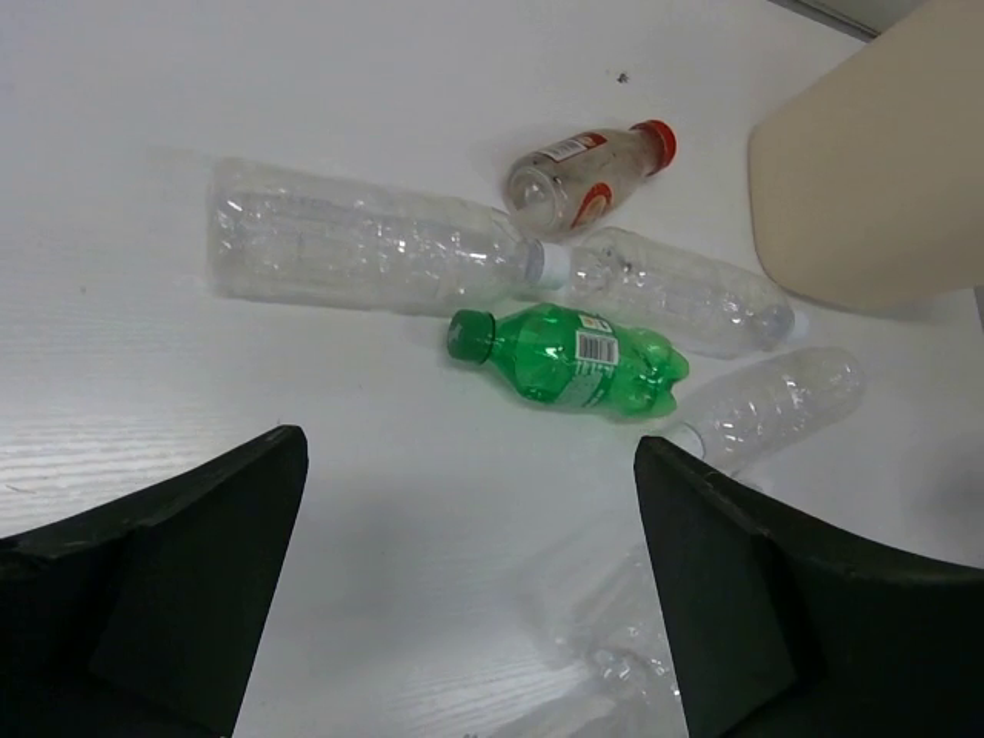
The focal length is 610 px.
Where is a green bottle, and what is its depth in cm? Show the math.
Pixel: (565, 357)
Edges: (555, 404), (578, 310)
Apparent size = sqrt((578 - 555)^2 + (404 - 310)^2) = 97 px
Real size: about 5.9 cm
Depth = focal length * real size / apparent size = 610 * 5.9 / 97 = 37.1 cm
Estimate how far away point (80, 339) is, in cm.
29.2
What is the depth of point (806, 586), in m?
0.067
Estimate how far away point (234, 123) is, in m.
0.346
